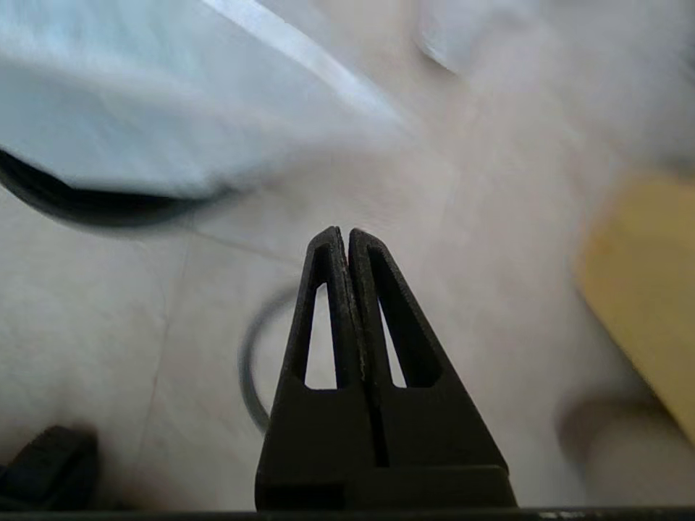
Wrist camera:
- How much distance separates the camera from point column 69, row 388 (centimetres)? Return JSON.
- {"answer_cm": 62.5}
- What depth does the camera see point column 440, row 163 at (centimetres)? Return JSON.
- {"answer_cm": 56.7}
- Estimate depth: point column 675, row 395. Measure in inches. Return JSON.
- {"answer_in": 18.7}
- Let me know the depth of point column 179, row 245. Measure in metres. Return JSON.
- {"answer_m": 0.589}
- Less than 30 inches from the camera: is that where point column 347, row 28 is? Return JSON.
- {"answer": true}
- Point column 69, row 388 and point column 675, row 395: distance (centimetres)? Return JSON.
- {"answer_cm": 72.4}
